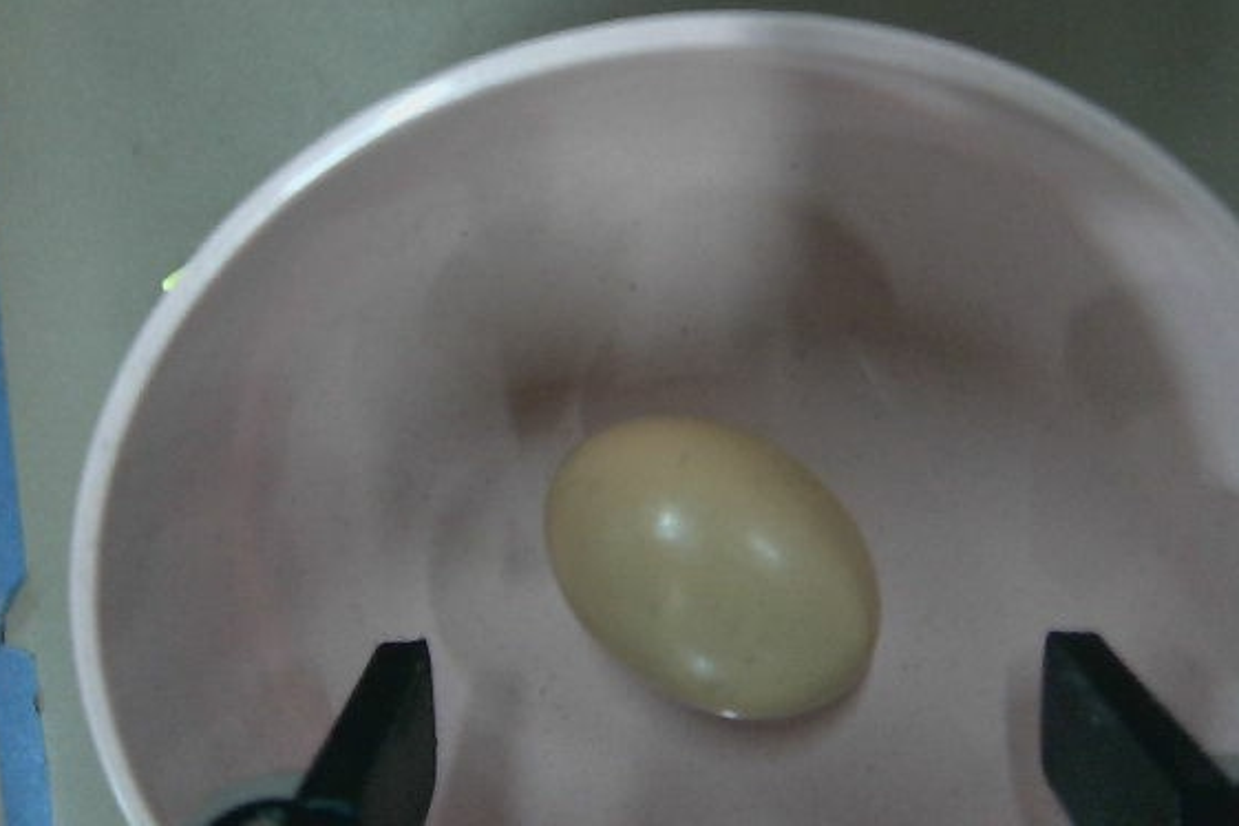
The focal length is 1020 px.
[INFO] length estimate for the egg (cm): 5.7
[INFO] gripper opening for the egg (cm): 4.1
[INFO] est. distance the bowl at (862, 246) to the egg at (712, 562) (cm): 5.5
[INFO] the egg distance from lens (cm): 15.3
